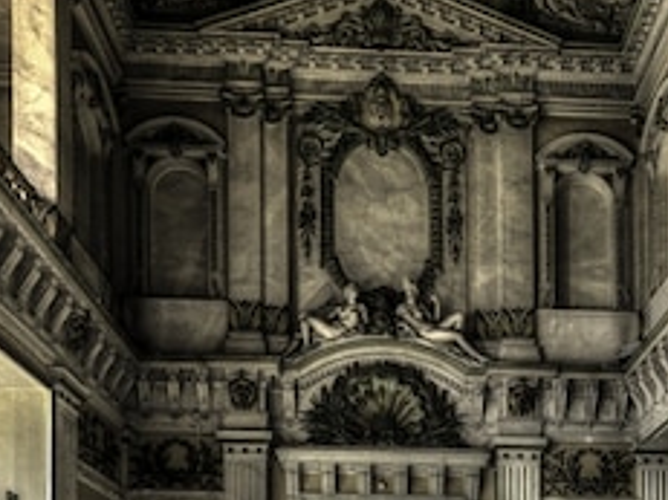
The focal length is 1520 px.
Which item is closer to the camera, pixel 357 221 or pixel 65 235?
pixel 65 235

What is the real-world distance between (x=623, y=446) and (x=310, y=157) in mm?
6111

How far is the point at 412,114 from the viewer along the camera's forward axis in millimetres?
22118

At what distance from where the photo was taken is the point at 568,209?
2206 cm

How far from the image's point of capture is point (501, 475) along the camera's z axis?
68.7ft

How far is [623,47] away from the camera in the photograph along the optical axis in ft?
71.5

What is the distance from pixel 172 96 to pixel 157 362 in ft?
12.7

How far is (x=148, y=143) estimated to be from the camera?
22028mm

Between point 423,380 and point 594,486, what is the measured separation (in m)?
2.83

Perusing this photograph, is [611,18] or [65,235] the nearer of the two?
[65,235]

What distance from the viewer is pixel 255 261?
2183 cm

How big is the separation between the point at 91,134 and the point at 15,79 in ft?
10.5

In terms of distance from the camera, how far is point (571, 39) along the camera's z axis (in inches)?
877

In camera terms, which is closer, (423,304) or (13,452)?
(13,452)

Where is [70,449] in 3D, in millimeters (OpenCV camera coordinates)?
(-2914, 2233, 17343)

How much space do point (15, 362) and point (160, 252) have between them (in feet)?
22.4

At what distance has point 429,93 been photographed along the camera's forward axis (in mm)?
22238

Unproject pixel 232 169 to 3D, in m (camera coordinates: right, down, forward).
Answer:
(-1.42, -1.15, 22.06)

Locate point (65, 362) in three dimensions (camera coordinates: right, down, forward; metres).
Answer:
(-2.89, 1.23, 16.88)

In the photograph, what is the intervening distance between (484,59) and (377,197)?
254 cm

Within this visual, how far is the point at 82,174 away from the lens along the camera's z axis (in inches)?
766
